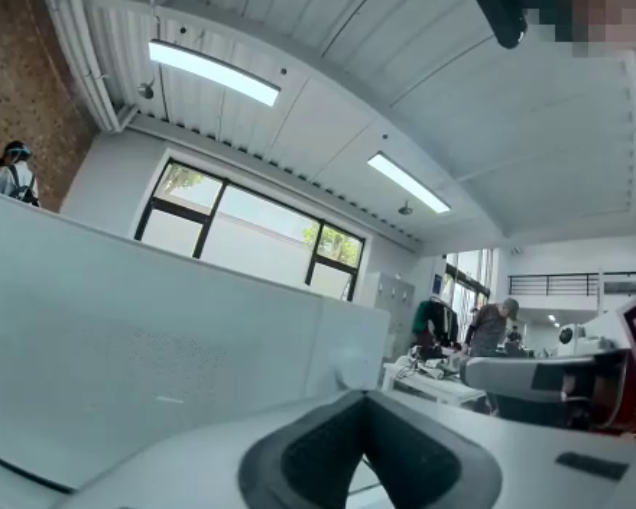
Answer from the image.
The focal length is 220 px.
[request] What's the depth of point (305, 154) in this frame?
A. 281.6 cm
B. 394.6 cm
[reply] A
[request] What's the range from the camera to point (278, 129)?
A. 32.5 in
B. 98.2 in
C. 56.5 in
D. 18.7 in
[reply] B
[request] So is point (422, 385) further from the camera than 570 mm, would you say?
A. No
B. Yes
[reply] B
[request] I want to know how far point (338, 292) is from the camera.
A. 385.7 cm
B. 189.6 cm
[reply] A
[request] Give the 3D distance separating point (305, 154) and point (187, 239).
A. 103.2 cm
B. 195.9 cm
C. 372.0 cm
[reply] B
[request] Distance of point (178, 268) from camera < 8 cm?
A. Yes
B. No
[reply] B
